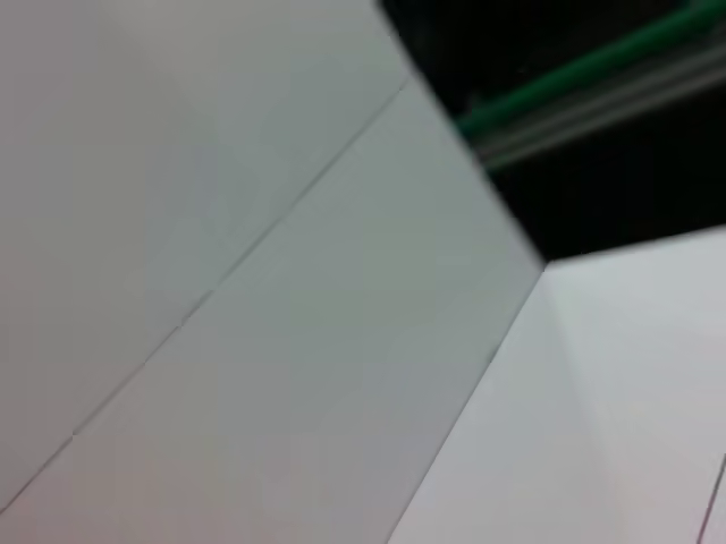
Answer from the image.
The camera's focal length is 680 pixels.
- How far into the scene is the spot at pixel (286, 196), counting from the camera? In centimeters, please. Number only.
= 83.9
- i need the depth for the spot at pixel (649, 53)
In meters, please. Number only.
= 2.196
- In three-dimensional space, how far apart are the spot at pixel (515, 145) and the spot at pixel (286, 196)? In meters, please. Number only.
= 1.751
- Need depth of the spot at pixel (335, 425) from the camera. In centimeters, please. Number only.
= 82.5
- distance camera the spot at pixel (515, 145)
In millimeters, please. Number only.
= 2438
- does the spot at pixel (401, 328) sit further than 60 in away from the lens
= no
